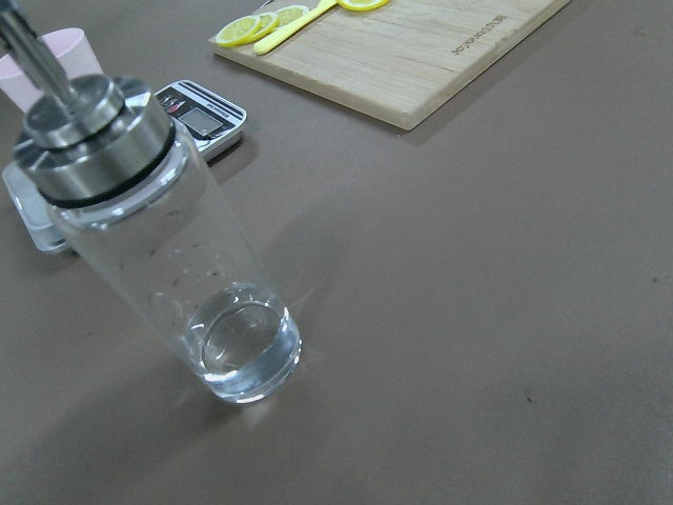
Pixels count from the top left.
- Find out if pixel (542, 76) is farther than 21 cm from the camera
(Y/N)
- Y
- I'd like to know which is nearer the camera: pixel (150, 34) or pixel (463, 102).
- pixel (463, 102)
- Is pixel (276, 309) more distant from the camera than 50 cm? (Y/N)
- N
- Estimate depth: pixel (558, 169).
- 32.2 cm
- Is pixel (99, 195) more remote from the camera than pixel (510, 116)? (Y/N)
- N
- What is the direct line distance between pixel (150, 34) and pixel (558, 169)?
- 60.9 cm
- Distance, pixel (99, 195) to pixel (463, 102)?
- 31.5 cm
